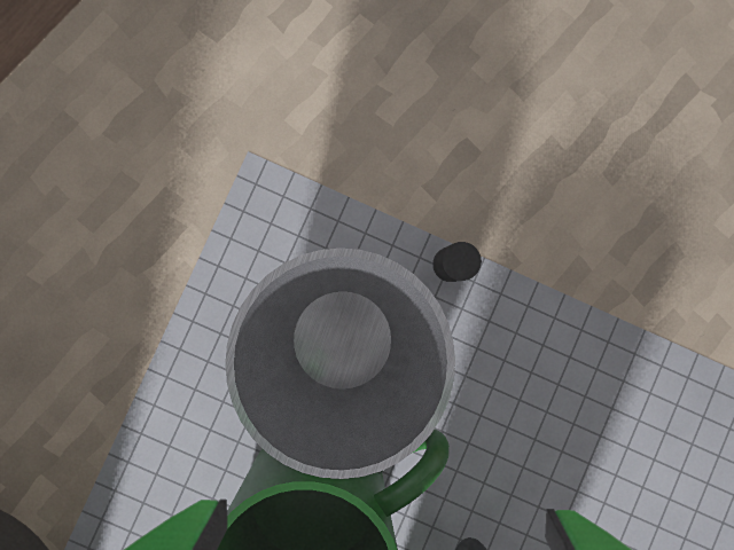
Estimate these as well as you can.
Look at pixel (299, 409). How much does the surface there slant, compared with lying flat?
83°

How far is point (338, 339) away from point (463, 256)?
8 cm

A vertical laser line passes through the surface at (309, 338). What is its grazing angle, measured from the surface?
90°

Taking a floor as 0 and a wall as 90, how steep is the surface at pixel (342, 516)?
0°

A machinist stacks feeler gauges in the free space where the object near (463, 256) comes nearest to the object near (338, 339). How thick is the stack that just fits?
3 cm

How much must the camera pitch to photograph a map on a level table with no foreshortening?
3°

